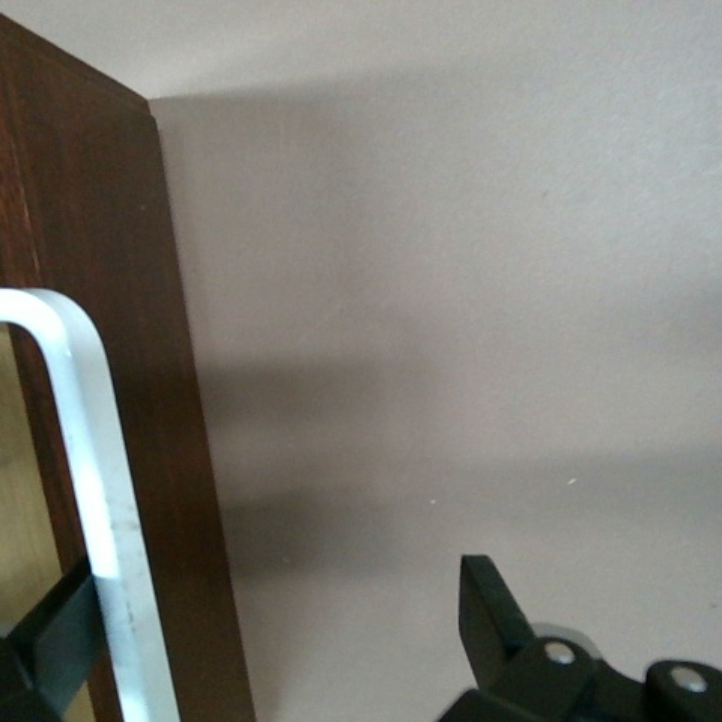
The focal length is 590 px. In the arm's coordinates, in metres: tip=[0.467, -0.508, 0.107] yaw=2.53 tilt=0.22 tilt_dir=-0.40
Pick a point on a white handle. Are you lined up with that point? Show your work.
White handle: pixel (60, 327)
Going straight down, the gripper lands at: (356, 466)
Gap right in the picture ≈ -0.040 m
Gap up in the picture ≈ 0.077 m
Picture right, in the arm's axes = (cos(yaw), sin(yaw)) = (cos(2.53), sin(2.53)) = (-0.819, 0.574)
Picture up, in the arm's axes = (-sin(yaw), cos(yaw)) = (-0.574, -0.819)
Move = gap right · picture right + gap up · picture up = -0.040 · (-0.819, 0.574) + 0.077 · (-0.574, -0.819) = (-0.011, -0.086) m
New position = tip + move = (0.467, -0.508) + (-0.011, -0.086) = (0.456, -0.594) m
Length of the move = √((-0.011)² + (-0.086)²) = 0.087 m
Lined up (within 0.02 m)? 0.087 ≥ 0.02, so no
